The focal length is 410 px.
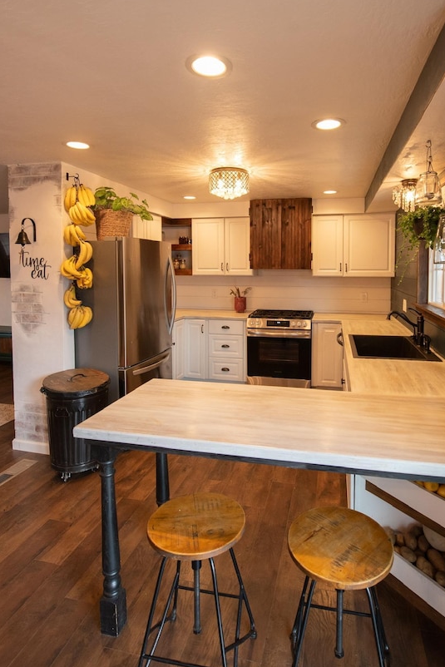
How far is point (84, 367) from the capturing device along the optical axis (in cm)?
326

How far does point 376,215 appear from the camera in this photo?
14.6ft

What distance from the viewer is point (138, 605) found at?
1839 mm

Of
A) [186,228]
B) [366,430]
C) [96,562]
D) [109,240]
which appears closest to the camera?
[366,430]

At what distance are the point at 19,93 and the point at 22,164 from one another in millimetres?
1349

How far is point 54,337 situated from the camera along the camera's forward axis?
3153mm

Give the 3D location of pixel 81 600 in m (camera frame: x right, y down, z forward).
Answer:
(-0.62, 1.18, 1.88)

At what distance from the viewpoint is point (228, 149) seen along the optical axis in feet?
8.54

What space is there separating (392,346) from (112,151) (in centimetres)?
254

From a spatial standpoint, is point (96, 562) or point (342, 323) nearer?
point (96, 562)

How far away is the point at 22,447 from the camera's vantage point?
3.41m

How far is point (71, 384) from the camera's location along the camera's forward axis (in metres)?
2.87

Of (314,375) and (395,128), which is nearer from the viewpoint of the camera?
(395,128)

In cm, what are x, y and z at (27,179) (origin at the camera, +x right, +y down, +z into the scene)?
(-142, -113, 304)

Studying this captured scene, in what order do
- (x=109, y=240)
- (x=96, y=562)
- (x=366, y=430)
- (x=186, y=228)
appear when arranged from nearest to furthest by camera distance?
(x=366, y=430), (x=96, y=562), (x=109, y=240), (x=186, y=228)

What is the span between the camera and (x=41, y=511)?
258cm

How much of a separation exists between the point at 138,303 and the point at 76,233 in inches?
27.2

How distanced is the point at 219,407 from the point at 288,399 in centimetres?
30

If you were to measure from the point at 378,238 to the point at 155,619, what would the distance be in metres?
4.05

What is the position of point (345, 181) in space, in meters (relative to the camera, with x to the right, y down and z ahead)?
(1.10, -1.36, 3.62)

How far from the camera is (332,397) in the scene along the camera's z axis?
1714 mm

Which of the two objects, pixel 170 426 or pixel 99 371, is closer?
pixel 170 426

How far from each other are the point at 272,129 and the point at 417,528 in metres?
2.11
